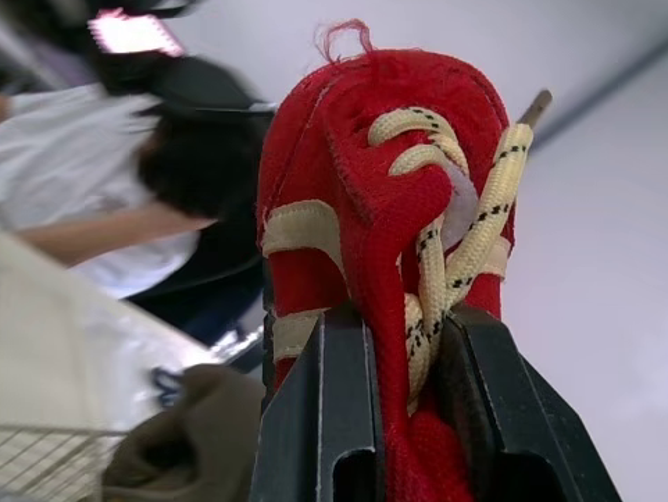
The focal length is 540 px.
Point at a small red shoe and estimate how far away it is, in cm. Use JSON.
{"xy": [374, 217], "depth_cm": 7.9}
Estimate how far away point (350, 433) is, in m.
0.063
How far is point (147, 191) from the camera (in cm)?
91.8
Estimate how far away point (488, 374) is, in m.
0.071
